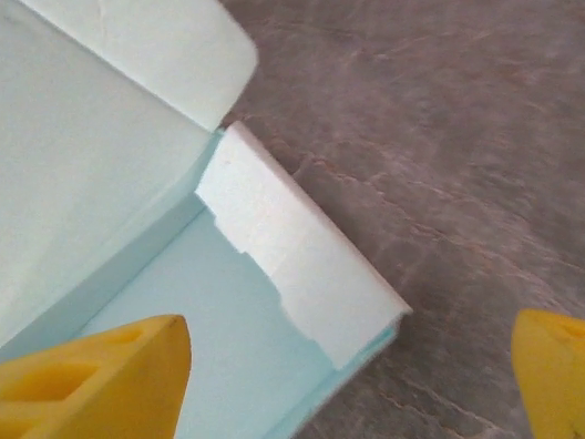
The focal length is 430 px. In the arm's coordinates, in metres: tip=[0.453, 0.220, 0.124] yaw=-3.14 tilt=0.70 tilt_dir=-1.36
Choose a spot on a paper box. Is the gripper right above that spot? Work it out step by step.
Paper box: pixel (132, 212)
Spot straight below the gripper: (376, 308)
Offset right in the image ≈ -0.100 m
Offset up in the image ≈ 0.036 m
Image right, in the arm's axes = (cos(yaw), sin(yaw)) = (cos(-3.14), sin(-3.14)) = (-1.000, -0.002)
Image up, in the arm's axes = (-sin(yaw), cos(yaw)) = (0.002, -1.000)
Move = offset right * image right + offset up * image up = -0.100 * (-1.000, -0.002) + 0.036 * (0.002, -1.000) = (0.100, -0.036) m
Target = tip + move = (0.453, 0.220) + (0.100, -0.036) = (0.553, 0.184) m
Distance to move = sqrt(0.100^2 + (-0.036)^2) = 0.106 m
Lined up (within 0.02 m)? 0.106 >= 0.02, so no
